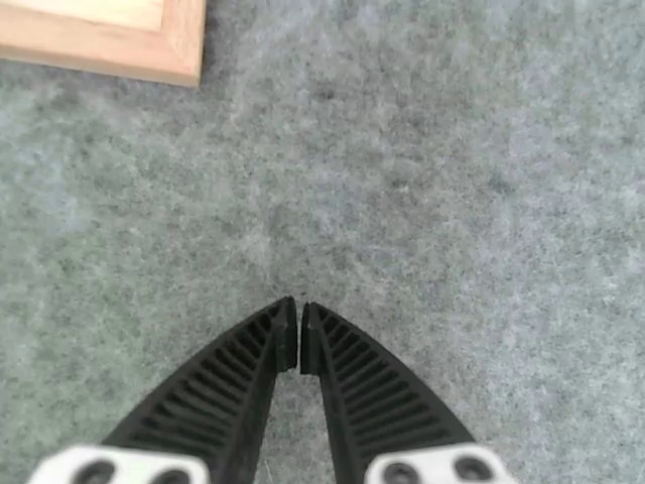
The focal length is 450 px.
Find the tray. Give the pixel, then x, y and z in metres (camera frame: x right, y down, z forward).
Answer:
(102, 34), at (-0.058, -0.052, 0.114)

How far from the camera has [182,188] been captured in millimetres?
126

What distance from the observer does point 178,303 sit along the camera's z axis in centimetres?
12.6

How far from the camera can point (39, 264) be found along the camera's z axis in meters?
0.117

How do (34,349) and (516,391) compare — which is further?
(516,391)

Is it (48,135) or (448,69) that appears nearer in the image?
(48,135)

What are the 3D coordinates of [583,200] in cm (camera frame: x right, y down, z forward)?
(8.9, -1.5, 16.2)

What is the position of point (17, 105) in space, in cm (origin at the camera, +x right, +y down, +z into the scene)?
(-8.0, -3.5, 11.6)

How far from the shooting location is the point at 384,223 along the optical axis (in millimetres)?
142

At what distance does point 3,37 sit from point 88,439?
0.336 feet

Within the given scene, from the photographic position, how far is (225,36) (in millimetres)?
130

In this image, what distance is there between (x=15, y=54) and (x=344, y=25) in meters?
0.088

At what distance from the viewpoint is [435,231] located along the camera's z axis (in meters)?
0.146

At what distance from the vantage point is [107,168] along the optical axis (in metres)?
0.121

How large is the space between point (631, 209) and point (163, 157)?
16.2 cm

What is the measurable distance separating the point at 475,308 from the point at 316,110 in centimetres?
8.1

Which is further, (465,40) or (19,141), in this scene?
(465,40)

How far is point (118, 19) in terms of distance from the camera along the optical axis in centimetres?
12.0
